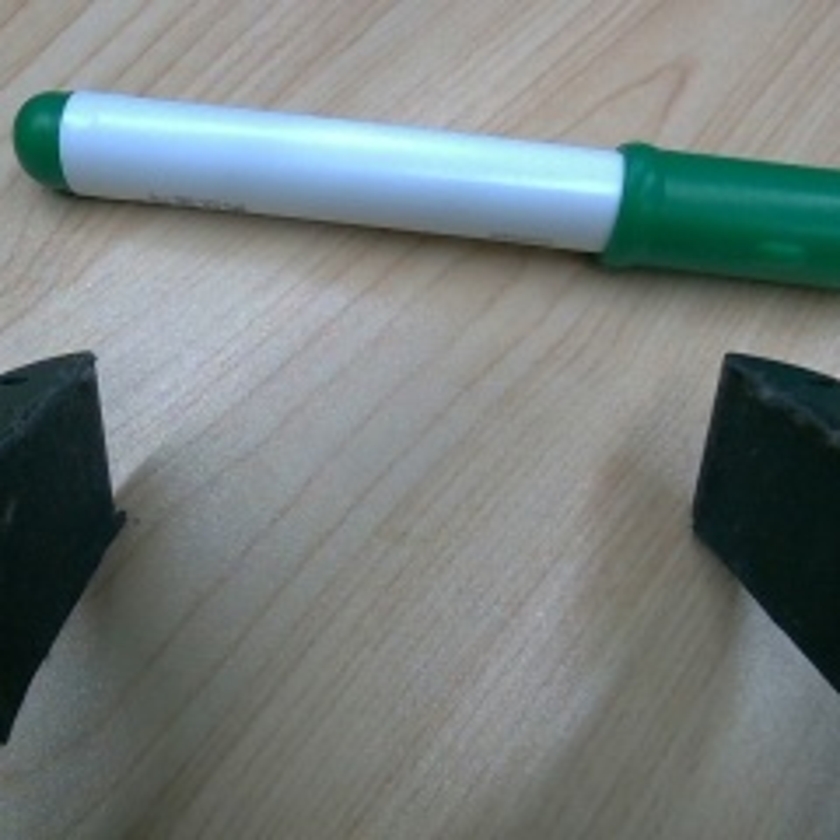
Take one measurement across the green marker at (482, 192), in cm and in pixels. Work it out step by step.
True size ≈ 1.4 cm
Endpoints: (478, 236), (489, 139)
Size in pixels = √((489 - 478)² + (236 - 139)²) = 98 px
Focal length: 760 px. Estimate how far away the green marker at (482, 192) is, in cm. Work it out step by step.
Depth = focal length × true size / size in pixels = 760 × 1.4 / 98 = 10.9 cm
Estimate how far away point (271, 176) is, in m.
0.109
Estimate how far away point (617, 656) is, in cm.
9.3
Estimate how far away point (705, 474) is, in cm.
9.2
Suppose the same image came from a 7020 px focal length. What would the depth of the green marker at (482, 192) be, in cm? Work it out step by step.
Depth = focal length × true size / size in pixels = 7020 × 1.4 / 98 = 100.3 cm
